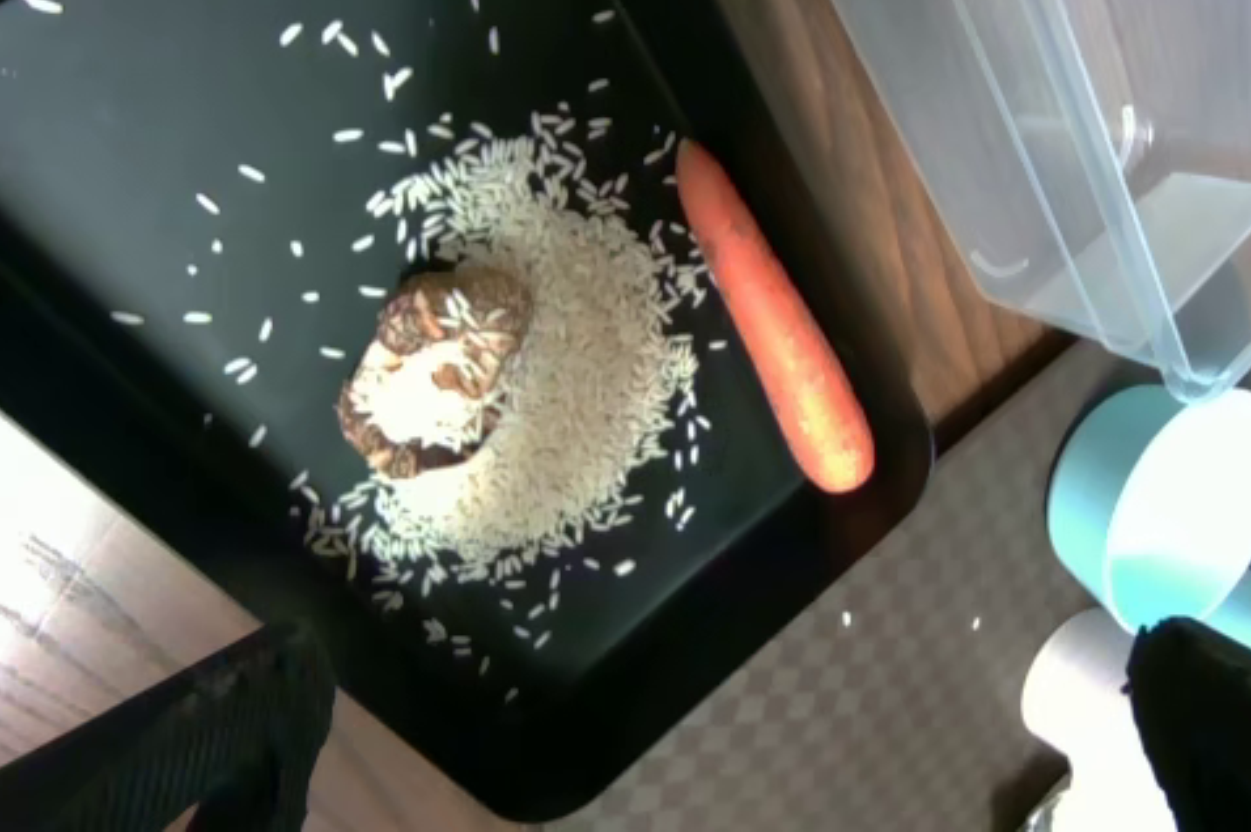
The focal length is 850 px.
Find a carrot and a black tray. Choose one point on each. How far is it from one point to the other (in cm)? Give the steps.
Carrot: at (810, 388), depth ≈ 28.8 cm
Black tray: at (87, 113), depth ≈ 19.8 cm
Difference in the image plane ≈ 19.0 cm
Depth difference = 28.8 − 19.8 = 9.0 cm
Distance = √(difference in the image plane² + depth difference²) = √(19.0² + 9.0²) = 21.0 cm
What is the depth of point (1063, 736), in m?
0.411
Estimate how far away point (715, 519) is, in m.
0.315
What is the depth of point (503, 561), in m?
0.279
